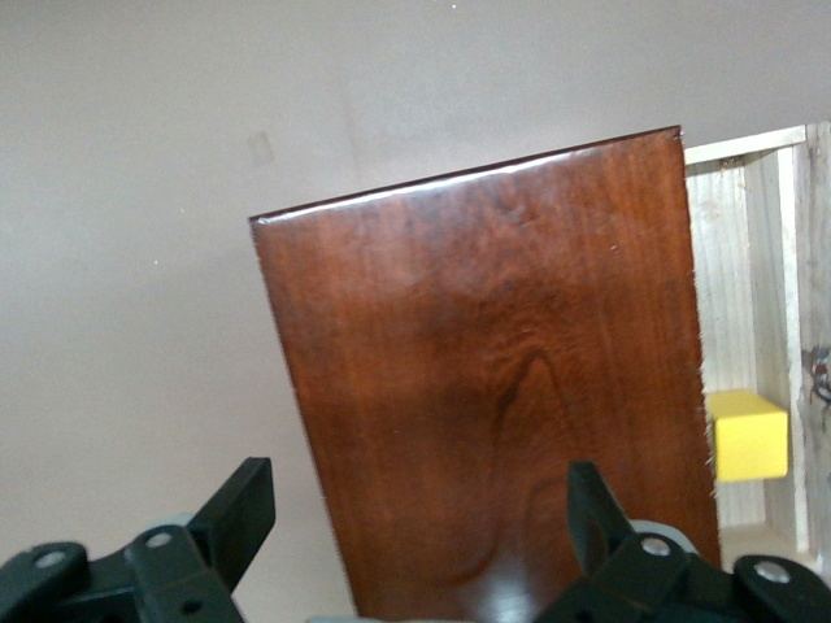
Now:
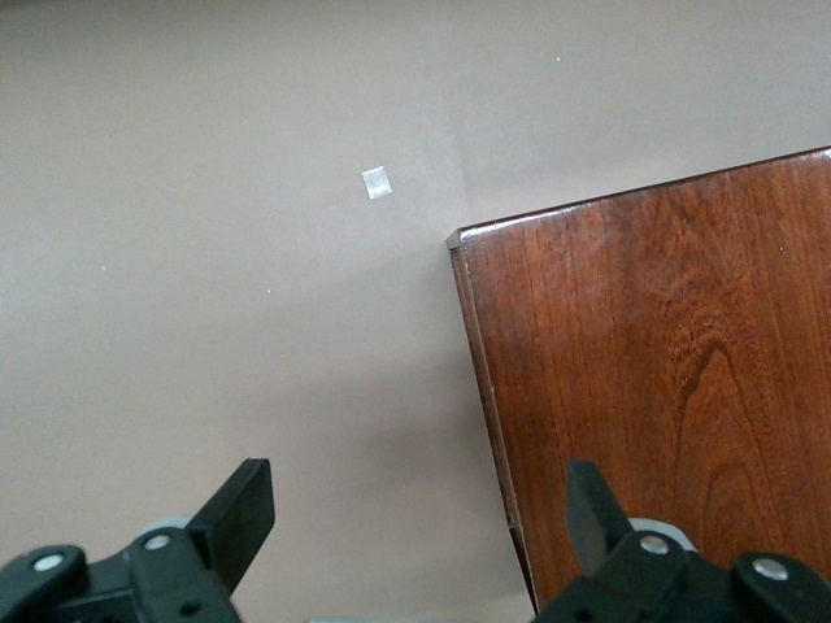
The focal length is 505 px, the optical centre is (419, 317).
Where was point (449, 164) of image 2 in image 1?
[335, 128]
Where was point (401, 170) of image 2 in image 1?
[285, 135]
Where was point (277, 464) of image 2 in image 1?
[175, 432]
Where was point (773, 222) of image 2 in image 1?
[603, 216]
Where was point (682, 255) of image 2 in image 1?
[497, 251]
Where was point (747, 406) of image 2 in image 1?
[572, 421]
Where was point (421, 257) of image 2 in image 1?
hidden
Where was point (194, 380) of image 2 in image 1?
[90, 349]
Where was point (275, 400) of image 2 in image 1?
[169, 371]
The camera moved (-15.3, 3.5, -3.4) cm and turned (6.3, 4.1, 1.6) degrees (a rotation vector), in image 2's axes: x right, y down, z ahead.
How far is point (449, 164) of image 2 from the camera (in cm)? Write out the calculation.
Same point in image 1: (335, 128)
Lens distortion: small
Without the rotation = (335, 128) rotated by (-6.3, -4.1, -1.6) degrees = (296, 190)
Shift in x = 296 - 449 = -153 px
Pixels from centre = 296 - 419 = -123 px
Depth = (focal length * move right - pixels from centre * move ahead) / shift = (505 * (-15.3) - (-123) * (-3.4)) / (-153) = (-7726.5 - 418.2) / (-153) = -8144.7 / (-153) = 53.2 cm
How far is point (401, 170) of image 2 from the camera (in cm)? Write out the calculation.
Same point in image 1: (285, 135)
Lens distortion: small
Without the rotation = (285, 135) rotated by (-6.3, -4.1, -1.6) degrees = (246, 197)
Shift in x = 246 - 401 = -155 px
Pixels from centre = 246 - 419 = -173 px
Depth = (focal length * move right - pixels from centre * move ahead) / shift = (505 * (-15.3) - (-173) * (-3.4)) / (-155) = (-7726.5 - 588.2) / (-155) = -8314.7 / (-155) = 53.6 cm
